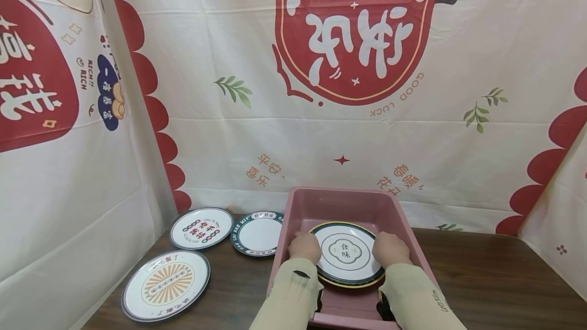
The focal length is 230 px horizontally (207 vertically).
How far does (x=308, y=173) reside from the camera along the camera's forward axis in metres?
0.68

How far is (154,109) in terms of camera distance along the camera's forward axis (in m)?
0.58

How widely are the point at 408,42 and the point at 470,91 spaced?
0.611 ft

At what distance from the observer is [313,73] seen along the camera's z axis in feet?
1.70

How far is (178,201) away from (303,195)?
1.330 ft

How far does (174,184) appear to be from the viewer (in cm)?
71.2

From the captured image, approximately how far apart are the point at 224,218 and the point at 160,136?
1.070 feet

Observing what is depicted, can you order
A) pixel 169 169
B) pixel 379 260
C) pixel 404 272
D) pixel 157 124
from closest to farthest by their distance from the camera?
pixel 404 272 → pixel 379 260 → pixel 157 124 → pixel 169 169

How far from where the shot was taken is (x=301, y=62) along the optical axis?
0.51 metres

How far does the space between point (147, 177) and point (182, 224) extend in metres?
0.20

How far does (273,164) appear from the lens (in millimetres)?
669

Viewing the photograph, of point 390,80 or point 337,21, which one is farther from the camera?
point 390,80

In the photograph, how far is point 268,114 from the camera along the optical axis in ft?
1.93

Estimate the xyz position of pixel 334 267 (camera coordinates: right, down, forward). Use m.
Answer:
(0.091, 0.256, 0.532)

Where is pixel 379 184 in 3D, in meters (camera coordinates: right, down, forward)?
(0.245, 0.061, 0.673)

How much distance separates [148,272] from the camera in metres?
0.55

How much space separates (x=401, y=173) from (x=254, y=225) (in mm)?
634

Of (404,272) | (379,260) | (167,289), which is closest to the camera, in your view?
(404,272)

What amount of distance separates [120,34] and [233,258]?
63.8cm

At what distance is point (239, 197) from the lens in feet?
2.42

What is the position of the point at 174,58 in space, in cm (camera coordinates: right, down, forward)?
(-27.1, -26.8, 51.6)

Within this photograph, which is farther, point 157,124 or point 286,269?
point 157,124

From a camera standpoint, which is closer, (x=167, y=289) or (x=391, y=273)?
(x=391, y=273)
